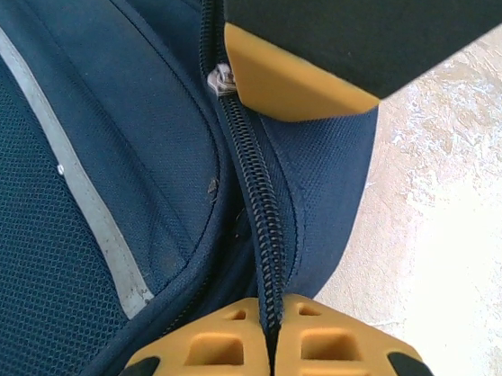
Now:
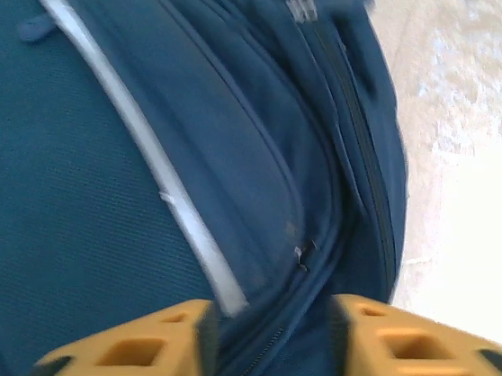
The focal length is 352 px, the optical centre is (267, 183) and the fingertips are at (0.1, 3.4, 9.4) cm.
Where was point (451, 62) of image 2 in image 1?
[426, 111]
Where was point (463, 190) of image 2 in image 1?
[437, 246]
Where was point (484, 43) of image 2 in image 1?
[459, 94]
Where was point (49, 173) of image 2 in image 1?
out of view
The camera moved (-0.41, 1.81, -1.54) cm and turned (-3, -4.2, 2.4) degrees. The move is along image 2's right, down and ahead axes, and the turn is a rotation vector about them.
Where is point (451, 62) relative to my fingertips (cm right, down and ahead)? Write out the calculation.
Same point in image 1: (426, 111)
Lens distortion: small
Without the rotation = (426, 111) rotated by (3, 4.2, -2.4) degrees = (457, 81)
Disparity in y = 81 - 62 = 19 px
Pixels from centre = 81 - 183 = -102 px
Depth = (focal length · move down - pixels from centre · move ahead) / disparity = (352 · 1.81 - (-102) · (-1.54)) / 19 = (637.12 - 157.08) / 19 = 480.04 / 19 = 25.3 cm
Right of the camera ≈ 13.4 cm
Down from the camera ≈ -8.8 cm
From the fingertips = (right, down, depth) - fingertips = (13.4, -8.8, 25.3) - (0.1, 3.4, 9.4) = (13.3, -12.2, 15.9) cm
Is that point where the fingertips would close? no
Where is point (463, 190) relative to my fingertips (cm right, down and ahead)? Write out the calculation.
Same point in image 1: (437, 246)
Lens distortion: small
Without the rotation = (437, 246) rotated by (3, 4.2, -2.4) degrees = (471, 221)
Disparity in y = 221 - 190 = 31 px
Pixels from centre = 221 - 183 = 38 px
Depth = (focal length · move down - pixels from centre · move ahead) / disparity = (352 · 1.81 - 38 · (-1.54)) / 31 = (637.12 - (-58.52)) / 31 = 695.64 / 31 = 22.4 cm
Right of the camera ≈ 12.6 cm
Down from the camera ≈ 0.4 cm
From the fingertips = (right, down, depth) - fingertips = (12.6, 0.4, 22.4) - (0.1, 3.4, 9.4) = (12.5, -3.0, 13.0) cm
Is that point where the fingertips would close? no
